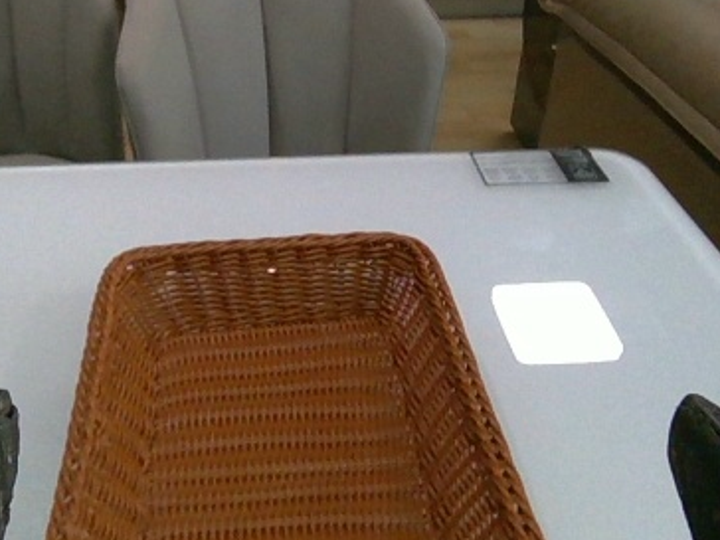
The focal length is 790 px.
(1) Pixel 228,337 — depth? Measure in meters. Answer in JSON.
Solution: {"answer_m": 0.593}
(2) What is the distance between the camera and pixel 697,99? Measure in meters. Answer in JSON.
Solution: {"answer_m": 1.258}
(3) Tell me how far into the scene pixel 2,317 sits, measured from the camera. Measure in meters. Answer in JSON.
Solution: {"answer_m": 0.617}
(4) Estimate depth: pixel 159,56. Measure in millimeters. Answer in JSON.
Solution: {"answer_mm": 1041}
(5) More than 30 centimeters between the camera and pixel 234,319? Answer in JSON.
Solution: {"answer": true}
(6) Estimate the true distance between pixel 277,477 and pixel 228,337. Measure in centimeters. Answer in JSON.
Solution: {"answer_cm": 13.7}
